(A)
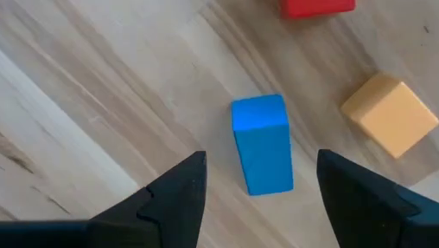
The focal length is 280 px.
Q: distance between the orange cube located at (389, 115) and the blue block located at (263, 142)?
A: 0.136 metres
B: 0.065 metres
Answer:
B
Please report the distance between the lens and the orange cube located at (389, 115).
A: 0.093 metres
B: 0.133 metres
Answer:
B
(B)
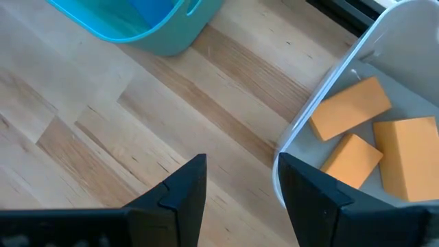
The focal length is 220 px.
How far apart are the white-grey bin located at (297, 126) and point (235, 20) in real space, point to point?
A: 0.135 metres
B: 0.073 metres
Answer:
A
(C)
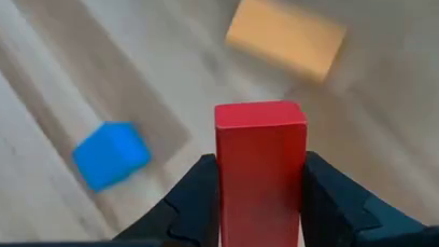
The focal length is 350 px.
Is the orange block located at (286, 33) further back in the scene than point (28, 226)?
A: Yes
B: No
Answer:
B
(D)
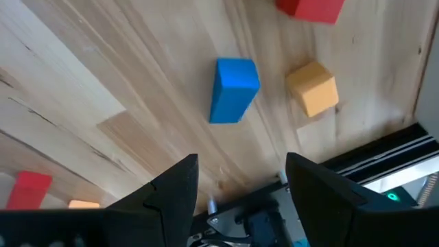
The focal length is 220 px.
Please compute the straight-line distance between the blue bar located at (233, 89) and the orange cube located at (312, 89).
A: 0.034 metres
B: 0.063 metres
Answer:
B
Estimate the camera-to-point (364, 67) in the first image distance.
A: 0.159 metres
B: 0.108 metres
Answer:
A
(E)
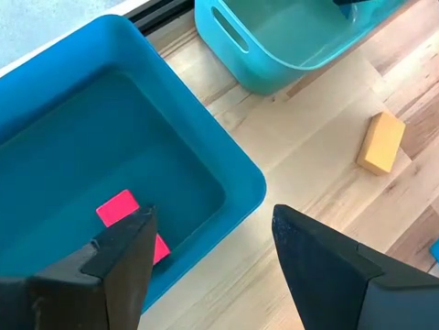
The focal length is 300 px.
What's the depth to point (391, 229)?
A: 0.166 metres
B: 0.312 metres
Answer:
B
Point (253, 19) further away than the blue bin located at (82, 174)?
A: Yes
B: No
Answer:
A
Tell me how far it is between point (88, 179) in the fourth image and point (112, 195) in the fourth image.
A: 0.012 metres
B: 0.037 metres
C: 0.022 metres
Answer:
B
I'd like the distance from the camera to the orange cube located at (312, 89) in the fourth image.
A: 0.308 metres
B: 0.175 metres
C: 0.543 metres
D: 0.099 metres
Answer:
B
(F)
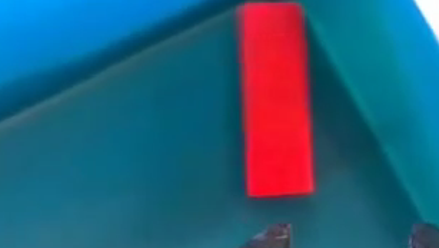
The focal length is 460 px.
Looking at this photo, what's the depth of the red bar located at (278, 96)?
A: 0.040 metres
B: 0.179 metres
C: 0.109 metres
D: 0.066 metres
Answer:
B
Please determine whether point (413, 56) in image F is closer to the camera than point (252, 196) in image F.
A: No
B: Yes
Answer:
B
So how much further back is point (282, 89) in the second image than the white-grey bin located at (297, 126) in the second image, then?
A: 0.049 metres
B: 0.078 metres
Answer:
B
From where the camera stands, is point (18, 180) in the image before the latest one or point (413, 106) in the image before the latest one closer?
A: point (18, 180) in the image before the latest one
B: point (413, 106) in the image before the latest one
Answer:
A
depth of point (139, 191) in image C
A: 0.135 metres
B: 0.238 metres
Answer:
B
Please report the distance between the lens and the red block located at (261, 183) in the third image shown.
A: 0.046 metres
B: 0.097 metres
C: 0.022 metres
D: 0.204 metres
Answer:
B
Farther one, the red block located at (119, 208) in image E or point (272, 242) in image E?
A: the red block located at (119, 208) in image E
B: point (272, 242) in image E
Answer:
B
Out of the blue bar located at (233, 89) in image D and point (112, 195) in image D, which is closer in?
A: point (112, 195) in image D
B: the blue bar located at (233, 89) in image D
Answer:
B
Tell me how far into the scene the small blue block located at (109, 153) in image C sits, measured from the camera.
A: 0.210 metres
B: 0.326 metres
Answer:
A
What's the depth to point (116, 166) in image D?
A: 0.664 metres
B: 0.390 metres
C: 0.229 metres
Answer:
C
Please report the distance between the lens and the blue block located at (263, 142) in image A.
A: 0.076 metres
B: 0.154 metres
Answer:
B
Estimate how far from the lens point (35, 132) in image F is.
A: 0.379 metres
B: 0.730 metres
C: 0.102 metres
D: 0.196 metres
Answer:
D
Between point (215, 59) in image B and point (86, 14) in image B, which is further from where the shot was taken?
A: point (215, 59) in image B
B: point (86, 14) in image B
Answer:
A
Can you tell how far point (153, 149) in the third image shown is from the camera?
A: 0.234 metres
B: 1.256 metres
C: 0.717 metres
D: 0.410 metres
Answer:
A
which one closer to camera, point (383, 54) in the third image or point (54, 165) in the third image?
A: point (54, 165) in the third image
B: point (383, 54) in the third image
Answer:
B
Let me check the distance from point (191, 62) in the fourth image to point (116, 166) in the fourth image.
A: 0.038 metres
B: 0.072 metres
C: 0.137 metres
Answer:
C
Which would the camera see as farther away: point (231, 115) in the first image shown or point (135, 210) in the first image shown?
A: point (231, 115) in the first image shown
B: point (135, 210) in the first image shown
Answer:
A
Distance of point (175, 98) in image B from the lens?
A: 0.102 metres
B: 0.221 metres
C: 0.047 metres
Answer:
B
